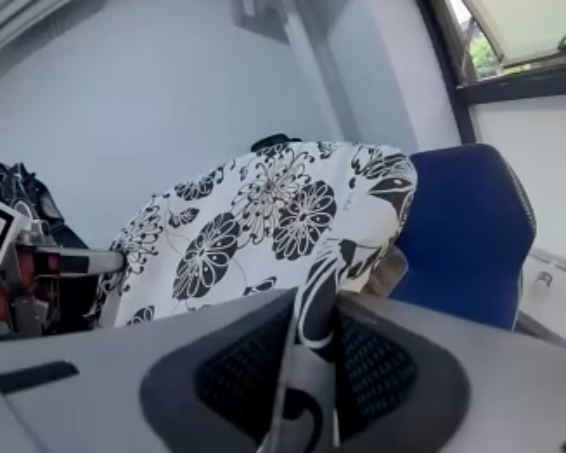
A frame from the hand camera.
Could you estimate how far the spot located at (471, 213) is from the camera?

about 0.55 meters

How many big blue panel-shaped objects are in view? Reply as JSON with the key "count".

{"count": 1}

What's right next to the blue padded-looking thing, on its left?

the floral fabric

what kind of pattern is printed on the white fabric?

black flowers

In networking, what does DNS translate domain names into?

IP addresses

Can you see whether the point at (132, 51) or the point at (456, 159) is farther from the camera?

the point at (132, 51)

